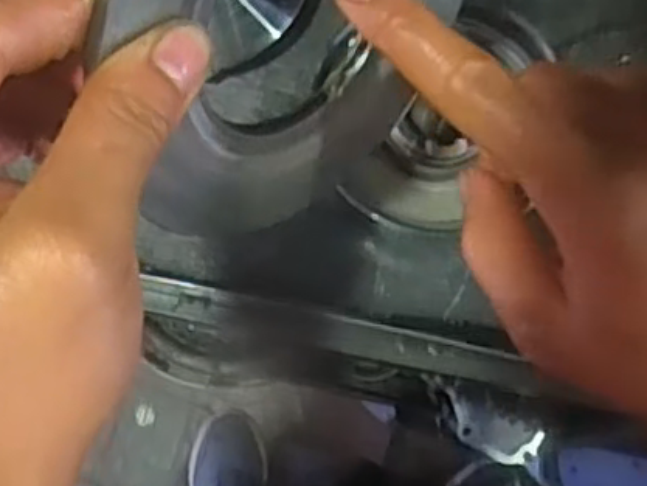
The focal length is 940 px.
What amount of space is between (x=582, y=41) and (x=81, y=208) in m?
0.430

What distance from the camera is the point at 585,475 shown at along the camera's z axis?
46.26 inches

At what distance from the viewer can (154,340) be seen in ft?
2.807

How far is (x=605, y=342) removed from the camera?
0.829 feet

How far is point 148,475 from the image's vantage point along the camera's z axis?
1320mm

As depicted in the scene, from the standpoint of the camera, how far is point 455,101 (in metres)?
0.249

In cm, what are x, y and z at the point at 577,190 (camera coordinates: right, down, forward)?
(6.4, -1.4, 24.2)

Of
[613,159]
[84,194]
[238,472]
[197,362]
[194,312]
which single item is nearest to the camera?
[84,194]

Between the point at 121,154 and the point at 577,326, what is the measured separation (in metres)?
0.132

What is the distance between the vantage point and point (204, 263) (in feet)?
1.701

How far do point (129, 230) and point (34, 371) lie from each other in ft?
0.109

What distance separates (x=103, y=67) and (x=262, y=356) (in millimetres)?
673

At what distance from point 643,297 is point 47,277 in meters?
0.150

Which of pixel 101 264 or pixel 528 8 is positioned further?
pixel 528 8

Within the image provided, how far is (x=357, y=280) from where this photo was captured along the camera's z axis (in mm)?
516

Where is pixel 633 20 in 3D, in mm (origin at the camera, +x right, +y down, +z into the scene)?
(178, -128, 547)

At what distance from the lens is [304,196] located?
284 mm

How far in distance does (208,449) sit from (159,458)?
88mm

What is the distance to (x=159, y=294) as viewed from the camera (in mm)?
505

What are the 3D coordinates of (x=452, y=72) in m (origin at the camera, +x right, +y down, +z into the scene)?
(0.034, -0.045, 0.248)

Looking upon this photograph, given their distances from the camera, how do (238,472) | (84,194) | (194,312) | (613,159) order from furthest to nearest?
(238,472) > (194,312) > (613,159) > (84,194)

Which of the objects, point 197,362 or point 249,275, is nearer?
point 249,275
